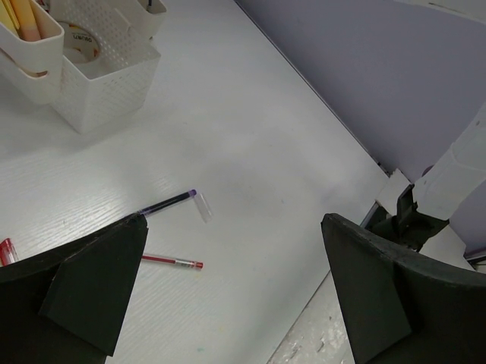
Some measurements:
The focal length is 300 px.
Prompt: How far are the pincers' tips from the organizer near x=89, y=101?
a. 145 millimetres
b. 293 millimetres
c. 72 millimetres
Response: b

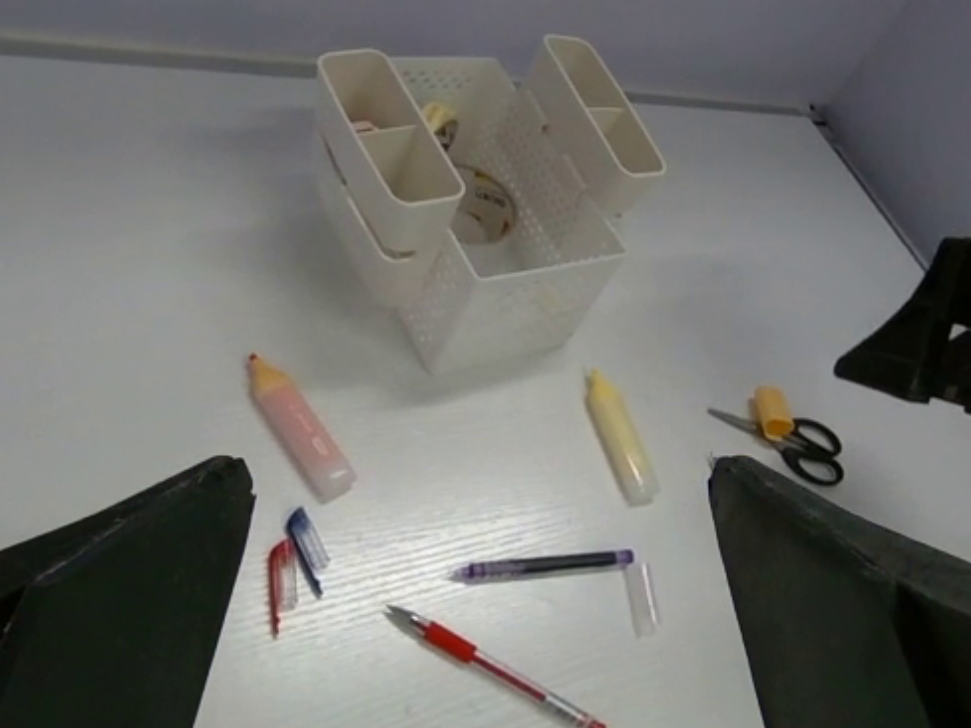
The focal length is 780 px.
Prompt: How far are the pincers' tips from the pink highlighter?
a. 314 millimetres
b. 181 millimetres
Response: a

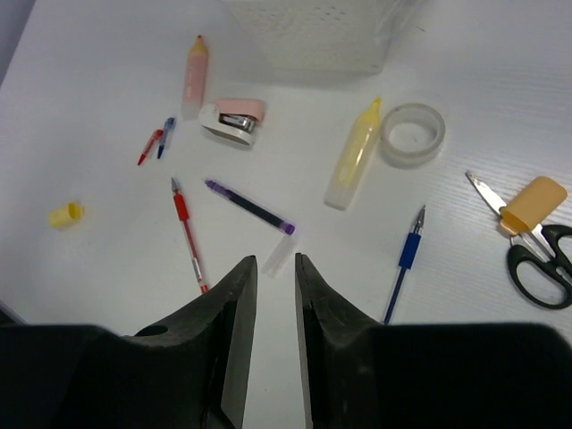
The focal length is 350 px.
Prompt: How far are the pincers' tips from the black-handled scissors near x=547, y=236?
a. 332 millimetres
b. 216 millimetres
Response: b

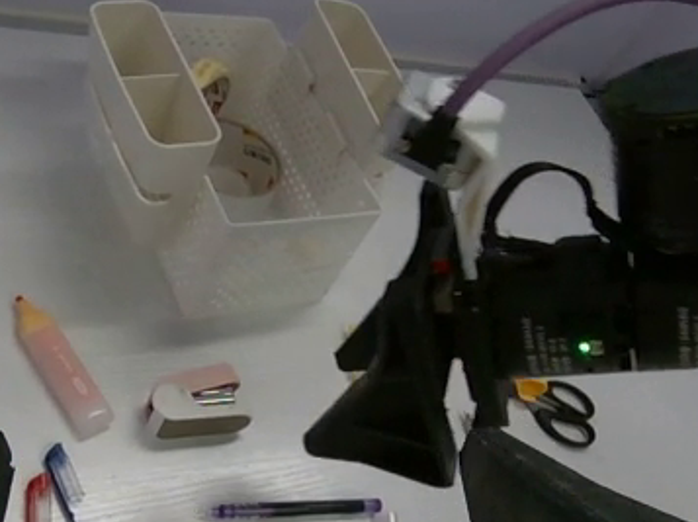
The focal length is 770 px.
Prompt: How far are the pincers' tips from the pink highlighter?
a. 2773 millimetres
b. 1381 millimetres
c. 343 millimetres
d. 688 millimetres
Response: c

